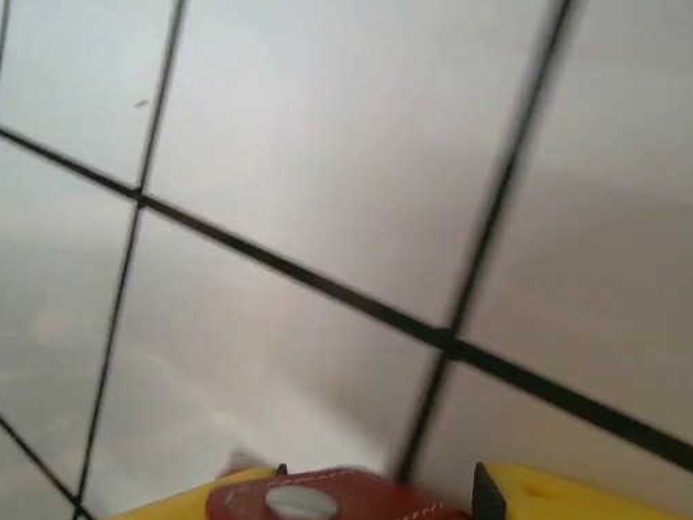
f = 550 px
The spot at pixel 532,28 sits 91 millimeters from the camera.
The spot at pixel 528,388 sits 89 millimeters from the camera.
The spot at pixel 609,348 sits 81 millimeters from the camera.
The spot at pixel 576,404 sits 84 millimeters from the camera.
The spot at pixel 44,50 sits 187 millimeters from the camera.
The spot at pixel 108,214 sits 163 millimeters from the camera.
